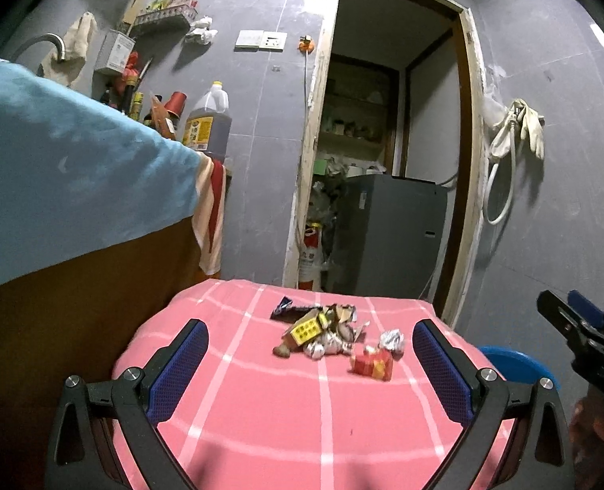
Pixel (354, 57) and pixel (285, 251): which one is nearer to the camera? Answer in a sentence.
Between pixel (285, 251) and pixel (354, 57), the nearer to the camera turns out to be pixel (285, 251).
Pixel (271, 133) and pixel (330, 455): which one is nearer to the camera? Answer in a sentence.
Between pixel (330, 455) and pixel (271, 133), the nearer to the camera turns out to be pixel (330, 455).
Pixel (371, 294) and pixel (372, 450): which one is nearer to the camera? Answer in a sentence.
Between pixel (372, 450) and pixel (371, 294), the nearer to the camera turns out to be pixel (372, 450).
